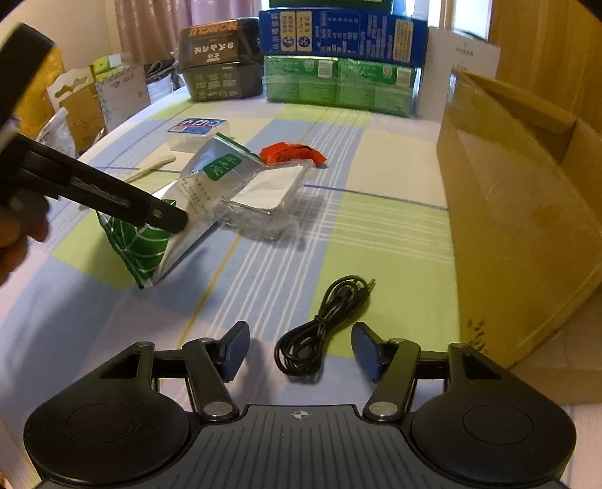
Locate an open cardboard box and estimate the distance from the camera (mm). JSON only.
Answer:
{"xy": [519, 211], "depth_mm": 107}

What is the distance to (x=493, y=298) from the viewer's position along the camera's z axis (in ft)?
0.418

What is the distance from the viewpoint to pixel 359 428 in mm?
51

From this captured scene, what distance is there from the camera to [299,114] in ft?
1.355

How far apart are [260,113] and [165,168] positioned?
0.198 m

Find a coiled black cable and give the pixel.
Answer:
[320, 324]

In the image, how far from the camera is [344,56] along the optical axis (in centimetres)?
36.5

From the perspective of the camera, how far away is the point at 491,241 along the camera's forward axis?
0.139 meters

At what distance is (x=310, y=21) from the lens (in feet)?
1.080

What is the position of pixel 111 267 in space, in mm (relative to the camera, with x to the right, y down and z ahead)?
(-170, 7, 210)

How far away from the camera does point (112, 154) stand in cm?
36.6

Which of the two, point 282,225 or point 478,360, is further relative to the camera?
point 282,225

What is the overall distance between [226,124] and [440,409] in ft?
1.261

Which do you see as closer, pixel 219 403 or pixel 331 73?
pixel 219 403

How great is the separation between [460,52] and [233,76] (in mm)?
407

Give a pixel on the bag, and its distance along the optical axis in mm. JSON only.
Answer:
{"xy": [211, 177], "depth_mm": 219}

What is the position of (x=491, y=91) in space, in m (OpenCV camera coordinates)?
(0.234, -0.207, 0.240)

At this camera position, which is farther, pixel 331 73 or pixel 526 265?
pixel 331 73

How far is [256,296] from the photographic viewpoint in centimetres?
19.3

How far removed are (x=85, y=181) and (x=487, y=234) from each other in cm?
22.7
